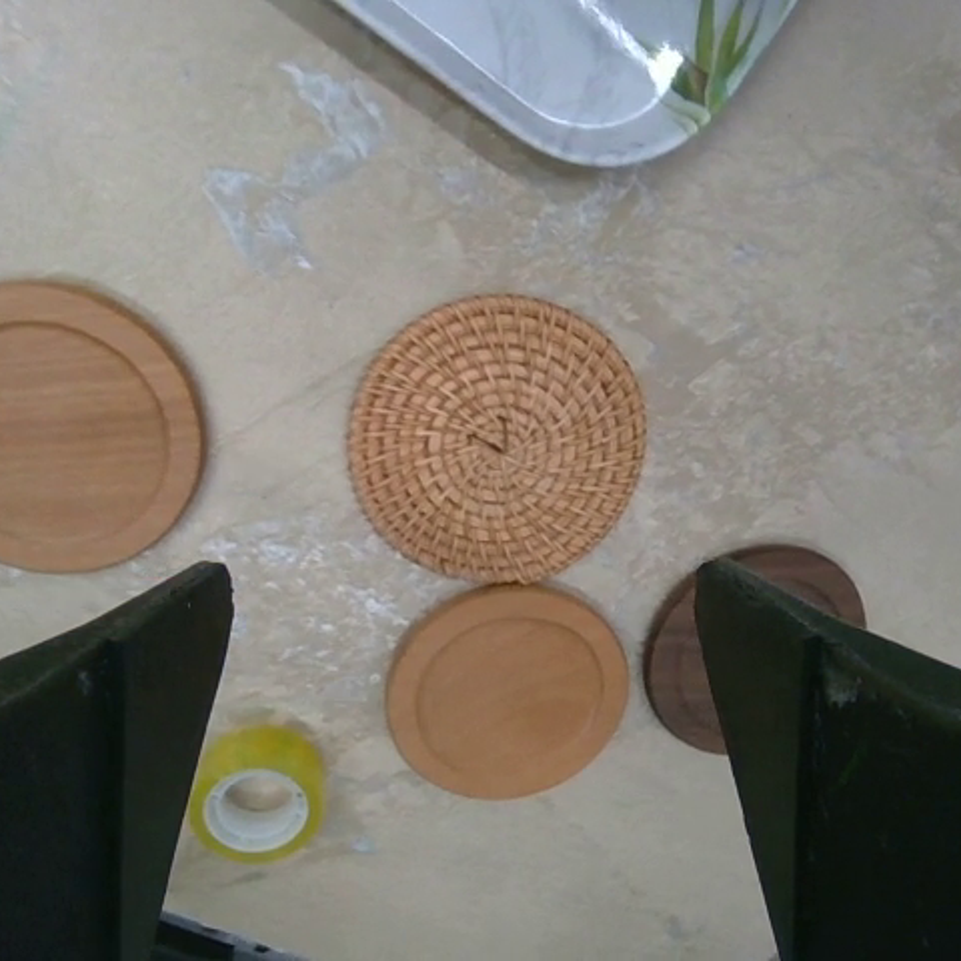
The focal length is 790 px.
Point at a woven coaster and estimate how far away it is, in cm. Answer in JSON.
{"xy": [497, 445], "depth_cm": 25.9}
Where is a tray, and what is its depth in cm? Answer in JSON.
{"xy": [599, 81], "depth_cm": 22.8}
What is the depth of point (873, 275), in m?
0.27
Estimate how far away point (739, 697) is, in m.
0.12
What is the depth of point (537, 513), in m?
0.27
